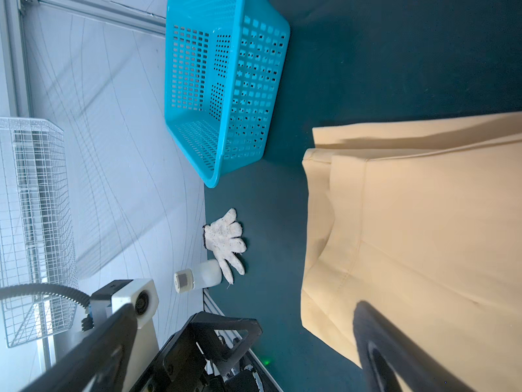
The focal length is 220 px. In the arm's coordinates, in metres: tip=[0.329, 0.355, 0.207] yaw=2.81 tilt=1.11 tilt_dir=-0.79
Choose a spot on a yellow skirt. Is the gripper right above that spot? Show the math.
Yellow skirt: pixel (430, 237)
Where the gripper would land: (431, 247)
Offset right in the image ≈ -0.001 m
Offset up in the image ≈ 0.007 m
Image right, in the arm's axes = (cos(yaw), sin(yaw)) = (cos(2.81), sin(2.81)) = (-0.946, 0.326)
Image up, in the arm's axes = (-sin(yaw), cos(yaw)) = (-0.326, -0.946)
Move = offset right × image right + offset up × image up = -0.001 × (-0.946, 0.326) + 0.007 × (-0.326, -0.946) = (-0.001, -0.007) m
Target = tip + move = (0.329, 0.355) + (-0.001, -0.007) = (0.328, 0.348) m
Distance to move = √((-0.001)² + (-0.007)²) = 0.007 m
Lined up (within 0.02 m)? 0.007 < 0.02, so yes
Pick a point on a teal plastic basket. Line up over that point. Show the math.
Teal plastic basket: pixel (227, 84)
Where the gripper would land: (431, 247)
Offset right in the image ≈ -0.160 m
Offset up in the image ≈ 0.155 m
Image right, in the arm's axes = (cos(yaw), sin(yaw)) = (cos(2.81), sin(2.81)) = (-0.946, 0.326)
Image up, in the arm's axes = (-sin(yaw), cos(yaw)) = (-0.326, -0.946)
Move = offset right × image right + offset up × image up = -0.160 × (-0.946, 0.326) + 0.155 × (-0.326, -0.946) = (0.101, -0.199) m
Target = tip + move = (0.329, 0.355) + (0.101, -0.199) = (0.430, 0.156) m
Distance to move = √(0.101² + (-0.199)²) = 0.223 m
Lined up to begin with (within 0.02 m)? 0.223 ≥ 0.02, so no
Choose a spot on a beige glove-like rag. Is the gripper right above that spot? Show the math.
Beige glove-like rag: pixel (227, 237)
Where the gripper would land: (431, 247)
Offset right in the image ≈ -0.382 m
Offset up in the image ≈ -0.080 m (as if seen from straight overhead; perspective puts the point's pixel above the landing spot)
Image right, in the arm's axes = (cos(yaw), sin(yaw)) = (cos(2.81), sin(2.81)) = (-0.946, 0.326)
Image up, in the arm's axes = (-sin(yaw), cos(yaw)) = (-0.326, -0.946)
Move = offset right × image right + offset up × image up = -0.382 × (-0.946, 0.326) + (-0.080) × (-0.326, -0.946) = (0.387, -0.049) m
Target = tip + move = (0.329, 0.355) + (0.387, -0.049) = (0.716, 0.306) m
Distance to move = √(0.387² + (-0.049)²) = 0.390 m
Lined up (within 0.02 m)? 0.390 ≥ 0.02, so no
